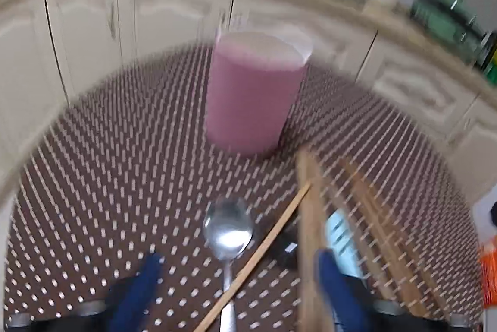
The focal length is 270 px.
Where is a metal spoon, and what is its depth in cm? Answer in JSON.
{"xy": [227, 227], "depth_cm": 21.0}
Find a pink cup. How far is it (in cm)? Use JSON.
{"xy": [258, 69], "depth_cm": 18.7}
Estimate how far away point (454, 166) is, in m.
0.79
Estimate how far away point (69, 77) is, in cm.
99.2
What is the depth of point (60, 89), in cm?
103.0
